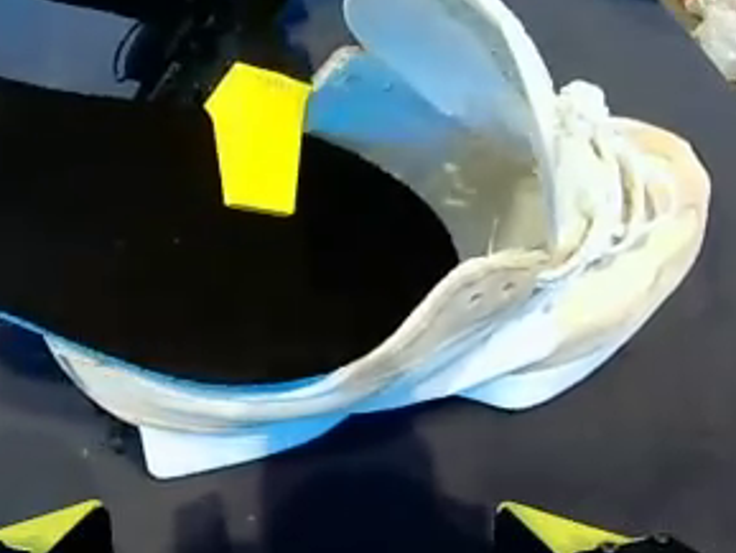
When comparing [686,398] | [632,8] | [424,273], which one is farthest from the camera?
[632,8]

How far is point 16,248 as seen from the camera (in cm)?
9.8

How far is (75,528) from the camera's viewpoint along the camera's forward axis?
7.9cm

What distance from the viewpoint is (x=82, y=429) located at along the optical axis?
0.21 m

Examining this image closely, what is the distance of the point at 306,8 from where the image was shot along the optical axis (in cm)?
33.8

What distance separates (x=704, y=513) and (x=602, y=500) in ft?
0.20

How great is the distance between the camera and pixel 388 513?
7.90 inches

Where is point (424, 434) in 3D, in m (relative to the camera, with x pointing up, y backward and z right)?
(-0.065, -0.216, 0.024)

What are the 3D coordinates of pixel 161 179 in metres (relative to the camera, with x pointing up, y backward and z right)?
(0.025, -0.127, -0.051)

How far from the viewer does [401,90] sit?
16.5 centimetres

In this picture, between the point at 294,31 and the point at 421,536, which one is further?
the point at 294,31

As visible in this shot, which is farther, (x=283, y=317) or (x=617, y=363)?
(x=617, y=363)

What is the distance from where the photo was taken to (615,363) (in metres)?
0.23

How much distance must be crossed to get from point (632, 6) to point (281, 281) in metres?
0.40

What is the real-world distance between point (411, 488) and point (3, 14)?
0.49 metres

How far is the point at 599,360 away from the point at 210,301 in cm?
16.6

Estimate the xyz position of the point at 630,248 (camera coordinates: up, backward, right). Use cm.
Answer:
(1.1, -18.6, 9.9)

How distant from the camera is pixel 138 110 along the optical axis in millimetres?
130

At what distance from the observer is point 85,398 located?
21.5 centimetres

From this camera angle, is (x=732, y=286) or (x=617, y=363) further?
(x=732, y=286)

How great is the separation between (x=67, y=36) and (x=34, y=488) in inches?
12.62

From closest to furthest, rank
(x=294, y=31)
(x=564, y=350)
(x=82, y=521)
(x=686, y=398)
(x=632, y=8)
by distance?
1. (x=82, y=521)
2. (x=564, y=350)
3. (x=686, y=398)
4. (x=294, y=31)
5. (x=632, y=8)

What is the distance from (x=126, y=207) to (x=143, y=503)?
0.461 ft
